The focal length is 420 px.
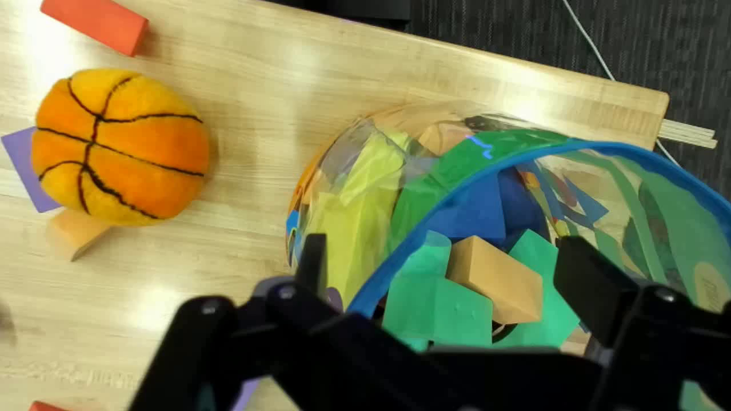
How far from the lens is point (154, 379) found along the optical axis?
0.271ft

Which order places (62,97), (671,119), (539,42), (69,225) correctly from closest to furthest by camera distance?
(62,97) → (69,225) → (539,42) → (671,119)

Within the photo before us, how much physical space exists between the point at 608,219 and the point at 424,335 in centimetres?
15.0

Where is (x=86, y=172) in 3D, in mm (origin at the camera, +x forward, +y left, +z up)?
(323, 214, 25)

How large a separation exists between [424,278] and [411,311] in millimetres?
24

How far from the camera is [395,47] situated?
1.379 feet

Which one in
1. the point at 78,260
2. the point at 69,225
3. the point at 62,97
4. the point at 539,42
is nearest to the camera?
the point at 62,97

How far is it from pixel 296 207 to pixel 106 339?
273mm

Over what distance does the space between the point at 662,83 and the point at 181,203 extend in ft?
5.042

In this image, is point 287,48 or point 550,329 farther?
point 287,48

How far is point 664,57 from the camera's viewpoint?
4.362 ft

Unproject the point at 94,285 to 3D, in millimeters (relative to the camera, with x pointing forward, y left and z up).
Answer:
(452, 292, -86)

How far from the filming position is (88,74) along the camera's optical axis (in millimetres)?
330

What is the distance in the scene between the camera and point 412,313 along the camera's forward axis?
281mm

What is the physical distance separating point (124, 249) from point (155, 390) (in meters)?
0.424

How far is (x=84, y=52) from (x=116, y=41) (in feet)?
0.178

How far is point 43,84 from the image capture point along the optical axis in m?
0.403

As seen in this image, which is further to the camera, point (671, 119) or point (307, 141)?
point (671, 119)

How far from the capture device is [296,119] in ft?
1.401

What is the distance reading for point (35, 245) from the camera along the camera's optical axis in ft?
1.436

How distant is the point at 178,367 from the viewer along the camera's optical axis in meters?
0.086

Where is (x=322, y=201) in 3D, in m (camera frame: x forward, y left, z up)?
(0.337, 0.035, 0.003)

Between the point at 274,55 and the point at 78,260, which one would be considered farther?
the point at 78,260
